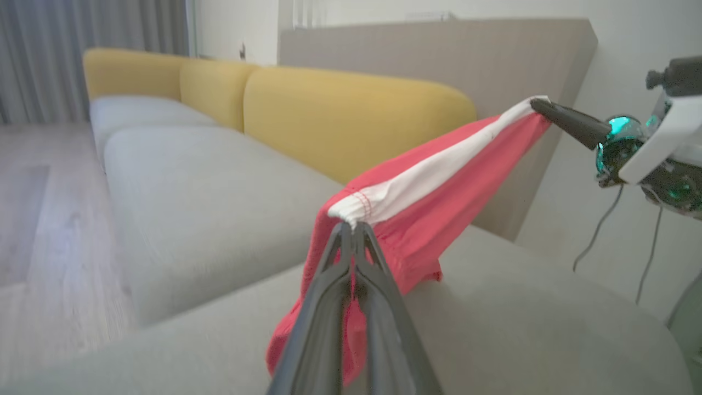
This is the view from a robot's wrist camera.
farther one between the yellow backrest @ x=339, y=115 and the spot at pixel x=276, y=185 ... yellow backrest @ x=339, y=115
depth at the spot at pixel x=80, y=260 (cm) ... 86.2
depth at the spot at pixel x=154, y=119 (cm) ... 128.3
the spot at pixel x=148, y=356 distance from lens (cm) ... 26.4
